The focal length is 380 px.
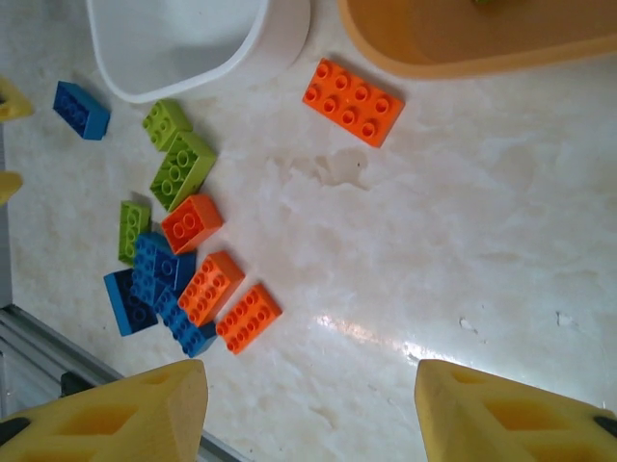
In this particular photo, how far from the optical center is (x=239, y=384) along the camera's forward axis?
0.343 metres

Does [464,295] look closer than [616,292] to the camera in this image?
No

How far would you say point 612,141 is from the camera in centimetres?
18.5

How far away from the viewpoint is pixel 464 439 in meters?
0.067

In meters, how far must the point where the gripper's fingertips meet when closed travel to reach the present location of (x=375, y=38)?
0.162

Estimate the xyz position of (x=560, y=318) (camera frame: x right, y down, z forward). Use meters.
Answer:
(0.139, 0.046, 0.207)

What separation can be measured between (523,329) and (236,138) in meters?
0.241

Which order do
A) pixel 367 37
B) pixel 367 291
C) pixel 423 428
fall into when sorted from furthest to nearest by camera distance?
pixel 367 291
pixel 367 37
pixel 423 428

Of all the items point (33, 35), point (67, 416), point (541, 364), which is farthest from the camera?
point (33, 35)

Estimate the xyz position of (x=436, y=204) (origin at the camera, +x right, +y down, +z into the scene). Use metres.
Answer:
(0.078, -0.019, 0.233)

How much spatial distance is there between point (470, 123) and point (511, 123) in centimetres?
2.1

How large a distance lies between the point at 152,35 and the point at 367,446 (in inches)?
14.55

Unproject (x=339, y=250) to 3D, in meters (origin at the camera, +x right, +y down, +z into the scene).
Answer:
(0.022, 0.011, 0.271)

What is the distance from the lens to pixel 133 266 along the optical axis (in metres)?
0.374

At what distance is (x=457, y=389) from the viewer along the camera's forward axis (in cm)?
7.3

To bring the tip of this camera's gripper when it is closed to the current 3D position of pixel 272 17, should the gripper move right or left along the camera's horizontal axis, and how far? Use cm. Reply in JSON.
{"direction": "left", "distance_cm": 2.1}

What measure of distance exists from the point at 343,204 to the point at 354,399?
0.479 ft

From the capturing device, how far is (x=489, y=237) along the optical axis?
220 millimetres

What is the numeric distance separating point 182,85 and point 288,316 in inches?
7.23

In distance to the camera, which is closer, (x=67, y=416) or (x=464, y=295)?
(x=67, y=416)

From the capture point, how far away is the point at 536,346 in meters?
0.215

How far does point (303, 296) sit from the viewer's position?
11.54 inches

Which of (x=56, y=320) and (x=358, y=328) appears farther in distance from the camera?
(x=56, y=320)

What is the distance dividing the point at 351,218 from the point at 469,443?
204mm

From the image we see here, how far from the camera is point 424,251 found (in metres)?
0.240

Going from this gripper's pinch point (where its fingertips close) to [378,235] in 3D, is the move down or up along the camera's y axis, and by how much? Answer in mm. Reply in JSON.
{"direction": "up", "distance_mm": 35}

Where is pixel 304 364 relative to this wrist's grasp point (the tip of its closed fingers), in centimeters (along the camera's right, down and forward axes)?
(-0.4, 6.8, 20.9)
